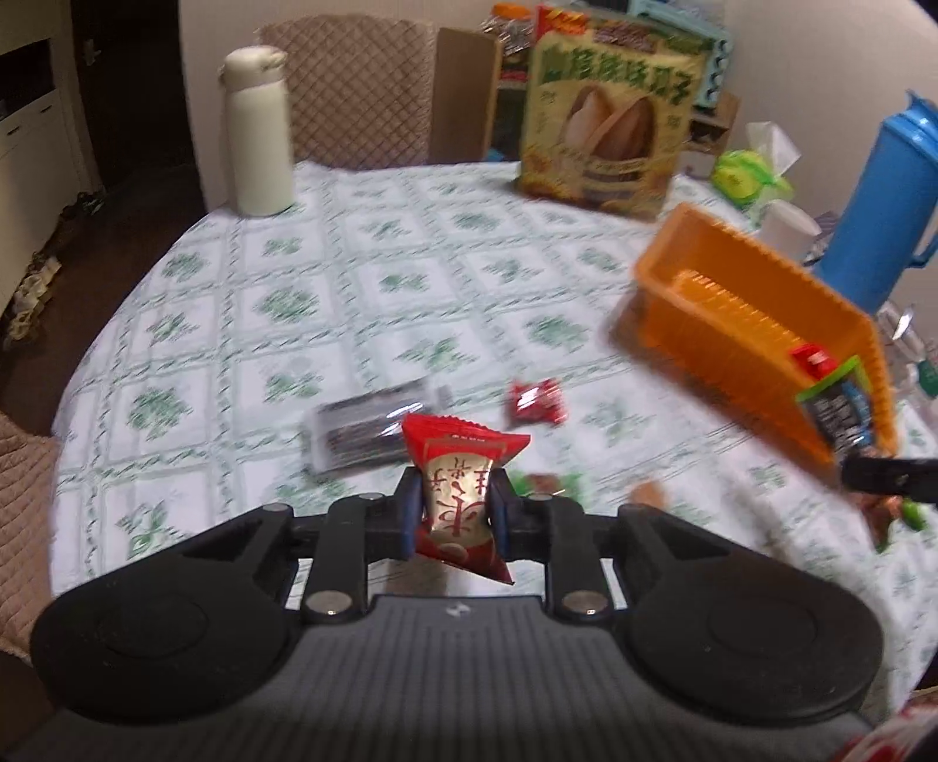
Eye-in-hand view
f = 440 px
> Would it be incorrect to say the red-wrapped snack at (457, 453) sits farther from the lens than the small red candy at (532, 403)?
Yes
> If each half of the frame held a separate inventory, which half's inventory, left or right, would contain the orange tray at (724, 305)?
Right
